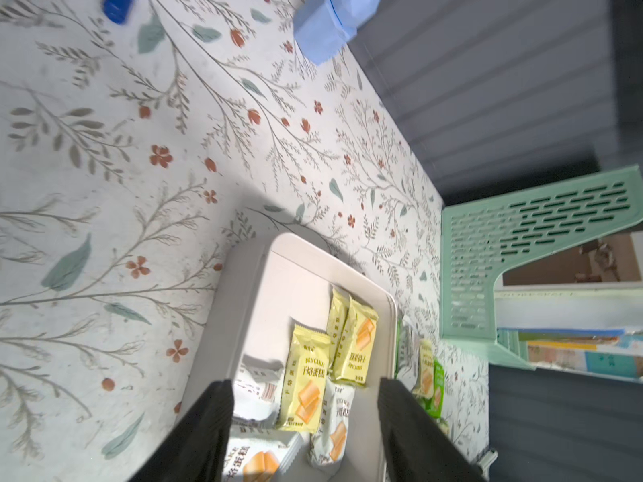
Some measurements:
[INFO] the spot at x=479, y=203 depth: 56.3 cm
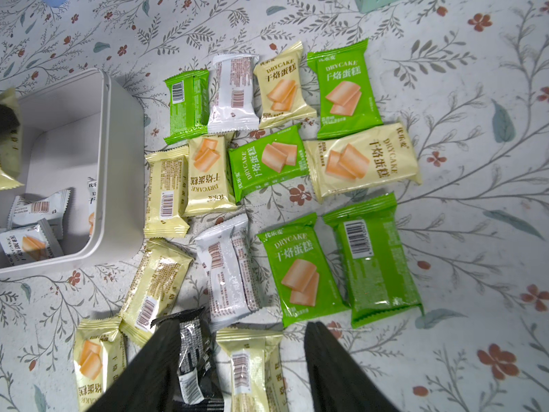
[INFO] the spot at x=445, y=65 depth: 22.4 cm
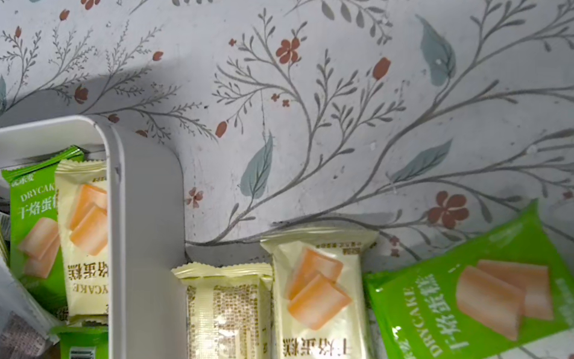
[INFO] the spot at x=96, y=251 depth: 19.4 cm
